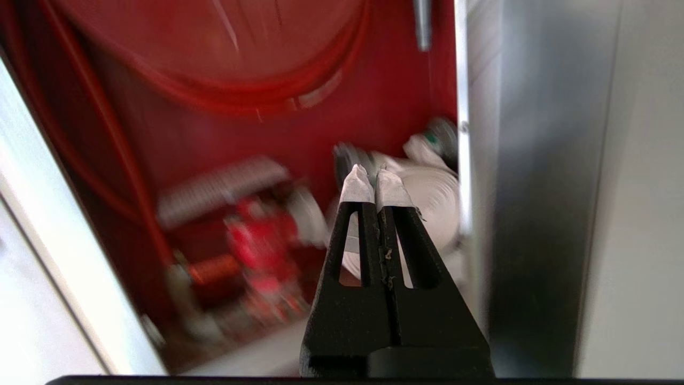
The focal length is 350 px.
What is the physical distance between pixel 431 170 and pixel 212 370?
51.6cm

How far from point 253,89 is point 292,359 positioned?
45.4 centimetres

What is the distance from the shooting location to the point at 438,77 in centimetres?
68.5

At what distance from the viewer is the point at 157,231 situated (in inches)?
21.72

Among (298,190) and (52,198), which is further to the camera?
(298,190)

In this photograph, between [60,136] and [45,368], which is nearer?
[60,136]

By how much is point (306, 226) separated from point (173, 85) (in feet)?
0.98

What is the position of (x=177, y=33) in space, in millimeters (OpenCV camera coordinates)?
(-211, -204, 436)

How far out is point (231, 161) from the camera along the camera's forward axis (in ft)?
2.06

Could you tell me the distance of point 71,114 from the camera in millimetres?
461

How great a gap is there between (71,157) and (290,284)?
15.48 inches

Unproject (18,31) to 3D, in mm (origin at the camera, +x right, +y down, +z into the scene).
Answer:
(-398, -199, 420)

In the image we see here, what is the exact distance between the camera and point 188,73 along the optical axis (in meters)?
0.46

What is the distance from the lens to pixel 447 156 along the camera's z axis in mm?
705

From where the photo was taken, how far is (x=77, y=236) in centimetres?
40.9

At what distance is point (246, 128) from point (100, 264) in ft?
1.03

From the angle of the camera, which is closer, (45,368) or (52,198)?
(52,198)

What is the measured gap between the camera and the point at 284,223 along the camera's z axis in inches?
23.22

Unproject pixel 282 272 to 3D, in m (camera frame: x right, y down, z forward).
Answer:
(-0.106, 0.142, 0.616)

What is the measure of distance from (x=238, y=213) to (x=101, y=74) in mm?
282

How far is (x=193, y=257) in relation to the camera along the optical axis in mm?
604
